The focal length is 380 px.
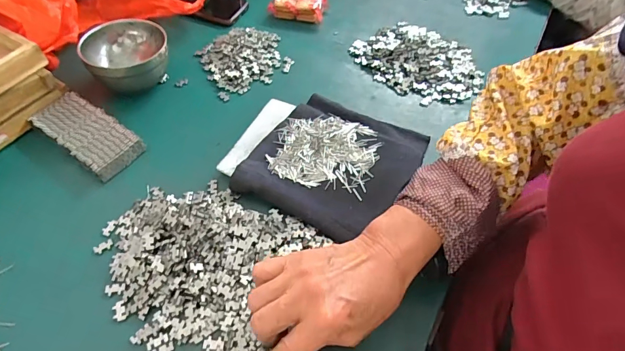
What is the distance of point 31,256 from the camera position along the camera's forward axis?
0.363 metres

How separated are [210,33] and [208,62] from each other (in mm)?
77

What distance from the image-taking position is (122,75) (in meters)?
0.463

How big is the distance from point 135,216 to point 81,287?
0.081 m

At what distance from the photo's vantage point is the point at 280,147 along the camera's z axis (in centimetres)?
45.0

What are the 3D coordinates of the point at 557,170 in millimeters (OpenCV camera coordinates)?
(157, -3, 253)

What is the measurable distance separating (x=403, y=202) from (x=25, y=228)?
373 millimetres

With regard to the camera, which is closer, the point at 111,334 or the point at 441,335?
the point at 111,334

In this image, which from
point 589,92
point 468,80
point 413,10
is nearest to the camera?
point 589,92

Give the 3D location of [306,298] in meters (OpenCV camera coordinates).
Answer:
(-0.004, 0.088, 0.272)

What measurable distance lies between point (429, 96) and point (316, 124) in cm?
17.3

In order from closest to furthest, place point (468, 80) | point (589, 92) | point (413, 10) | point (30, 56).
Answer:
1. point (589, 92)
2. point (30, 56)
3. point (468, 80)
4. point (413, 10)

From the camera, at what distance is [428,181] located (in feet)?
1.086

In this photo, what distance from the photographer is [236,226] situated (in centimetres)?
37.5

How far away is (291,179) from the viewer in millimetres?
426

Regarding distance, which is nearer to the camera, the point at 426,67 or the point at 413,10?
the point at 426,67

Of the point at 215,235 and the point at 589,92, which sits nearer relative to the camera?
the point at 589,92

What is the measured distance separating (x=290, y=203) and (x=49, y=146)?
303mm

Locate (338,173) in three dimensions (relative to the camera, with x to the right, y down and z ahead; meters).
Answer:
(0.029, -0.003, 0.435)

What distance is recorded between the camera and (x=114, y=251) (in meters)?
0.371

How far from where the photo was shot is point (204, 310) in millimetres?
337

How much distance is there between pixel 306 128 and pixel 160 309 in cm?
25.5

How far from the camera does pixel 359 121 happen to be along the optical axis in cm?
49.2
